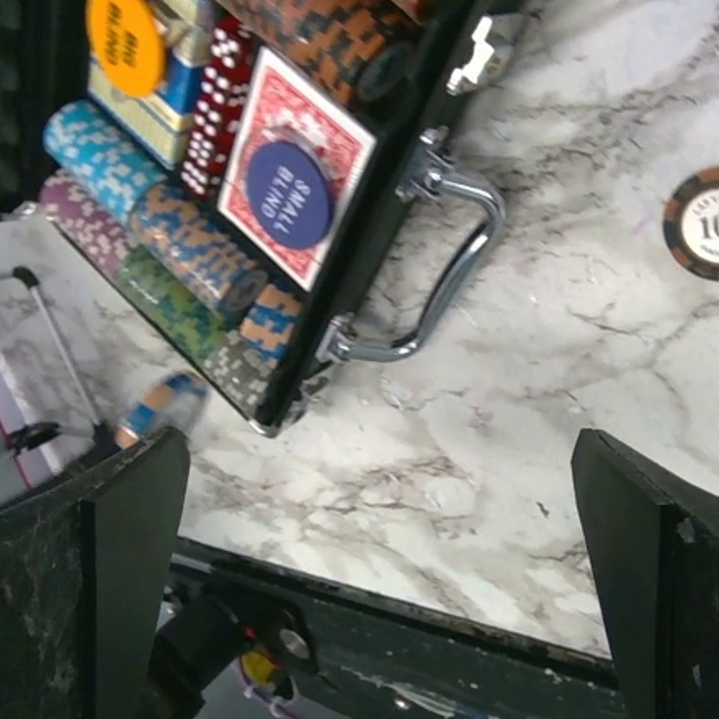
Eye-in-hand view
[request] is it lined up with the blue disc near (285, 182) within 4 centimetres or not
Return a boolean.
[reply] false
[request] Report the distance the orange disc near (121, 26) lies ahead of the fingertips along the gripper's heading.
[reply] approximately 23.1 centimetres
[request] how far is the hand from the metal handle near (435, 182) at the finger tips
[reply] approximately 14.3 centimetres
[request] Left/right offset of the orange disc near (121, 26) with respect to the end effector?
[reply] left: 12.1 centimetres
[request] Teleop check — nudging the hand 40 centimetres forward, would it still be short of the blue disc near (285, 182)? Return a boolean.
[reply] false
